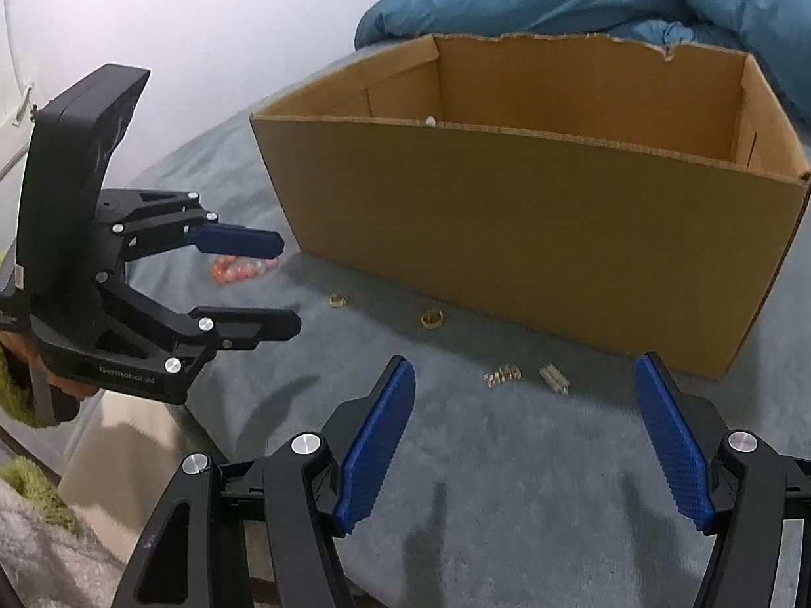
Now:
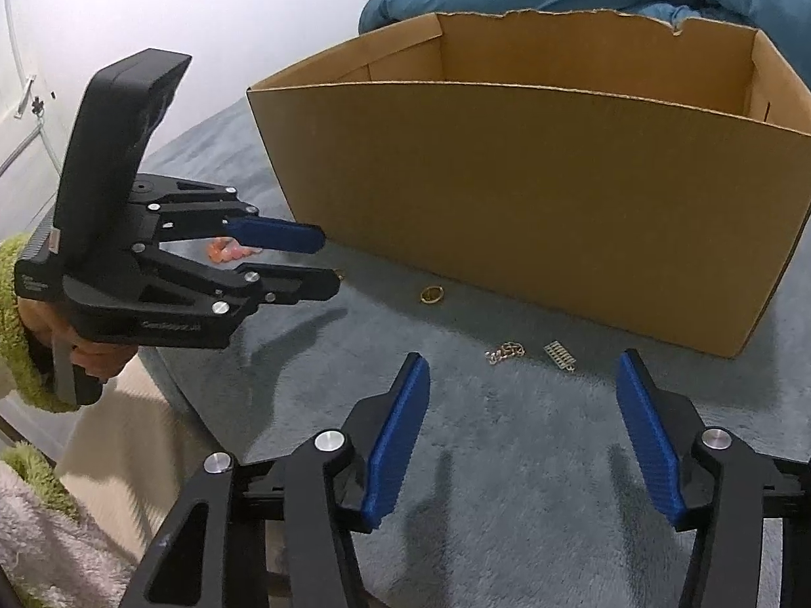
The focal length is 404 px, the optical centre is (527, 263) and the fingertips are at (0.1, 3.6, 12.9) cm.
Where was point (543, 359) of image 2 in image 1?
[539, 381]
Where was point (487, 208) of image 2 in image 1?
[485, 242]
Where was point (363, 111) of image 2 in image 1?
[361, 144]
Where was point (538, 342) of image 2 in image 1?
[534, 365]
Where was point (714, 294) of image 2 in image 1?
[699, 323]
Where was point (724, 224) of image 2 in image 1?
[707, 261]
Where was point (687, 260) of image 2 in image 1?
[674, 292]
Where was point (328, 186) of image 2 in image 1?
[329, 212]
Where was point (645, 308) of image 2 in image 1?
[636, 334]
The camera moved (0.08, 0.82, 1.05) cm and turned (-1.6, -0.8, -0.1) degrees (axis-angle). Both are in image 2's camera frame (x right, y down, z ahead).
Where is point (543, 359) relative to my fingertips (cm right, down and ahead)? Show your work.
Match in image 1: (539, 381)
Lens distortion: too large to triangulate
Estimated depth ~ 17.3 cm
Right of the camera = (x - centre x) * depth / focal length = (543 - 527) * 17.3 / 404 = 0.7 cm
Down from the camera = (y - centre y) * depth / focal length = (359 - 263) * 17.3 / 404 = 4.1 cm
From the fingertips = (right, down, depth) - fingertips = (0.7, 4.1, 17.3) - (0.1, 3.6, 12.9) = (0.6, 0.5, 4.4) cm
Would closing now pinch that exact spot? no
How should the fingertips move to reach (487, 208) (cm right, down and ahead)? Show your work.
Match in image 1: (485, 242)
Lens distortion: small
Without the rotation = (485, 242) rotated by (1.6, 0.8, 0.1) degrees = (491, 231)
Shift in y = 231 - 208 = 23 px
Pixels from centre = 231 - 263 = -32 px
Depth = (focal length * move down - pixels from centre * move ahead) / shift = (404 * 0.82 - (-32) * 1.05) / 23 = (331.28 - (-33.6)) / 23 = 364.88 / 23 = 15.9 cm
Right of the camera = (x - centre x) * depth / focal length = (487 - 527) * 15.9 / 404 = -1.6 cm
Down from the camera = (y - centre y) * depth / focal length = (208 - 263) * 15.9 / 404 = -2.2 cm
From the fingertips = (right, down, depth) - fingertips = (-1.6, -2.2, 15.9) - (0.1, 3.6, 12.9) = (-1.7, -5.8, 3.0) cm
Would closing now pinch that exact spot? no
